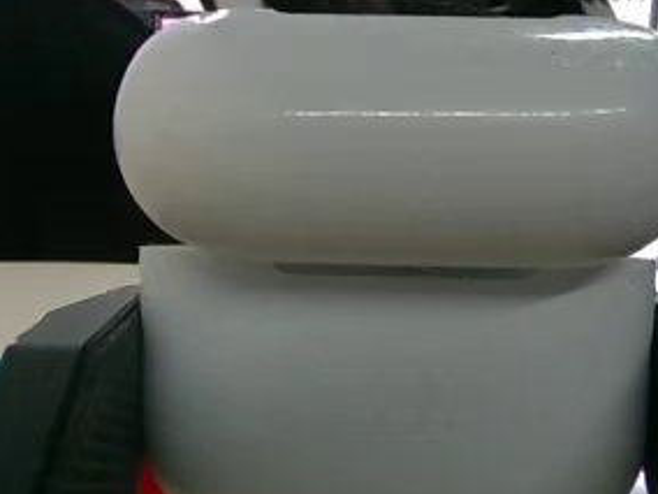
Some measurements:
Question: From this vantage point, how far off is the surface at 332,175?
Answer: Roughly 0.078 m.

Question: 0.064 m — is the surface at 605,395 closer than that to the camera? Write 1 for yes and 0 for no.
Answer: 0

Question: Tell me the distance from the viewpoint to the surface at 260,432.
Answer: Roughly 0.086 m.

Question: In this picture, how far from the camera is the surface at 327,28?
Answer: Roughly 0.083 m.

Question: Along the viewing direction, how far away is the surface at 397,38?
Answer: Roughly 0.082 m.

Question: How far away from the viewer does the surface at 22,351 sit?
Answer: Roughly 0.080 m.

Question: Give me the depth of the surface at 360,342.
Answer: Roughly 0.085 m.

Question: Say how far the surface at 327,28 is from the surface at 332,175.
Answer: Roughly 0.014 m.

